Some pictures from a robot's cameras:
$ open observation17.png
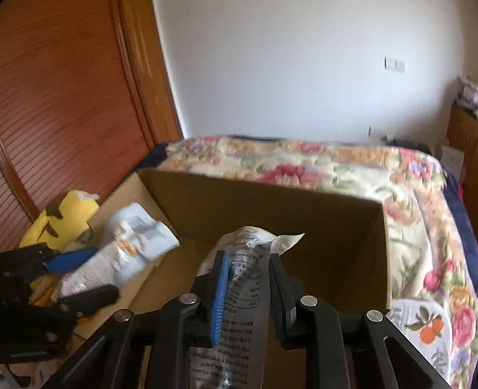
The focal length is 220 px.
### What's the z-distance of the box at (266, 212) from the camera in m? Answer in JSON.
{"answer_m": 0.234}

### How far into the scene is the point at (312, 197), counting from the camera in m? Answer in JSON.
{"answer_m": 0.199}

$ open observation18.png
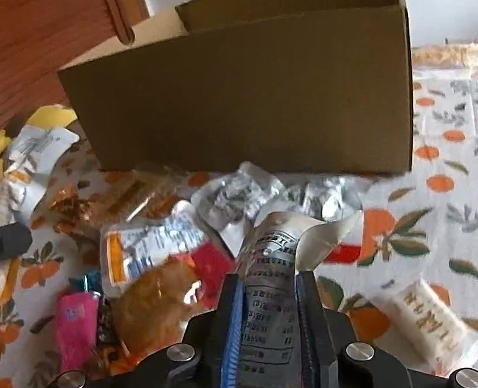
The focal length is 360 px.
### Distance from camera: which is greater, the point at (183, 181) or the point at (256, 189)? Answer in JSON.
{"answer": "point at (183, 181)"}

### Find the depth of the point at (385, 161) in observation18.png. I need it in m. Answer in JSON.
{"answer_m": 0.244}

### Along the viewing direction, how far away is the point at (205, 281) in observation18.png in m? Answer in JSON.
{"answer_m": 0.188}

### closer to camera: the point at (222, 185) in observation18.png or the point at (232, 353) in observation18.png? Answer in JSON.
{"answer": "point at (232, 353) in observation18.png"}

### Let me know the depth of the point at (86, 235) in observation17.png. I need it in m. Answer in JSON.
{"answer_m": 0.375}

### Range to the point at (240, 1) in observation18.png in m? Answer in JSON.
{"answer_m": 0.419}

